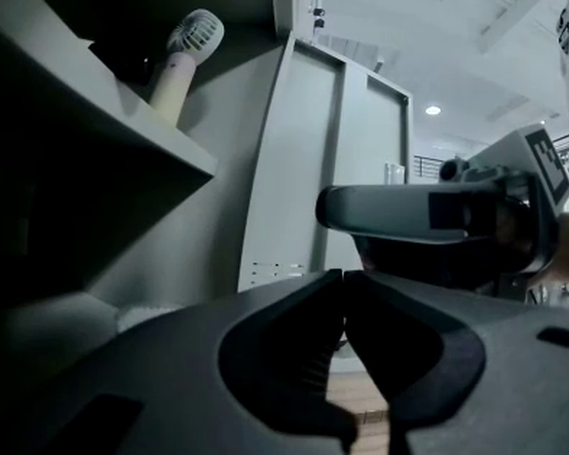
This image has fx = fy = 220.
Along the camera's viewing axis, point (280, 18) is 21 cm out.
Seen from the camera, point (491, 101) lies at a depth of 153 cm.
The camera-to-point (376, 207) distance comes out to 10 cm.
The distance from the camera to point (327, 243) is 27 cm.
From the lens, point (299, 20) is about 25 cm away.
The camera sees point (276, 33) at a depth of 24 cm.
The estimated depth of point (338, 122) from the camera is 27 cm.
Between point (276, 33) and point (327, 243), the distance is 31 cm.
